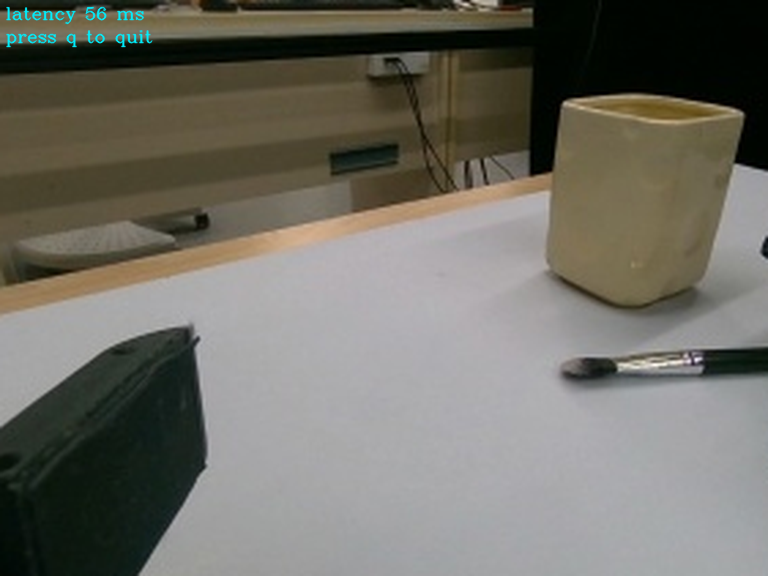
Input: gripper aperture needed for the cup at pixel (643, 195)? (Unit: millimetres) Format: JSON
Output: {"result_mm": 97}
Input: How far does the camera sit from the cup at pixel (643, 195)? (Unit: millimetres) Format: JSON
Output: {"result_mm": 318}
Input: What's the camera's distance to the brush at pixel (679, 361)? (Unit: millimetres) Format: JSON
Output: {"result_mm": 292}
